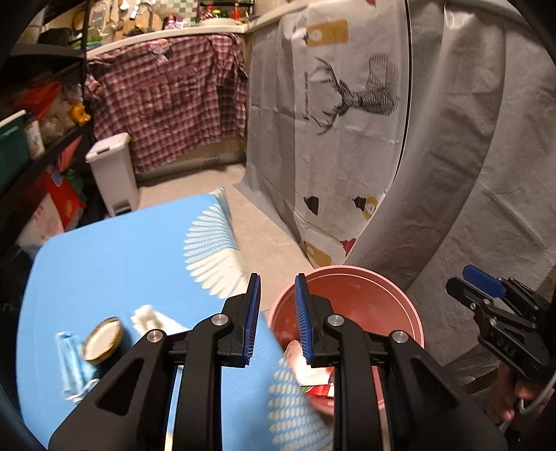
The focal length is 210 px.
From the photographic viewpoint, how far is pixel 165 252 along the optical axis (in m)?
0.309

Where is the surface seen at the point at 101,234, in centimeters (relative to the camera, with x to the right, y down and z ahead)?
(-35.2, 1.7, 31.7)

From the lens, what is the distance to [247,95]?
925 mm

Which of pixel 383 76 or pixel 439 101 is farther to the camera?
pixel 383 76

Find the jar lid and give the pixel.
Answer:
(103, 340)

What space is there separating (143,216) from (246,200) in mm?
643

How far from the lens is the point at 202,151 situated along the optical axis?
1120 millimetres

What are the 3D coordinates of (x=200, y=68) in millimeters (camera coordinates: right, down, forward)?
(-375, -755, 773)

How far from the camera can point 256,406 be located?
0.159 meters

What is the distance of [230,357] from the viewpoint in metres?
0.063

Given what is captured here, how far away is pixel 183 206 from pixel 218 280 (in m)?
0.200

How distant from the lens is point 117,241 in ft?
1.018

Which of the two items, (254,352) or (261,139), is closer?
(254,352)

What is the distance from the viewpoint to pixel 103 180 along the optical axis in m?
0.682

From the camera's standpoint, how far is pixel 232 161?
4.110 ft

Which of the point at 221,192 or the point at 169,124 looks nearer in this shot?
the point at 221,192

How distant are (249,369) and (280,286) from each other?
470 mm

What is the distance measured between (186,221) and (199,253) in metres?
0.088
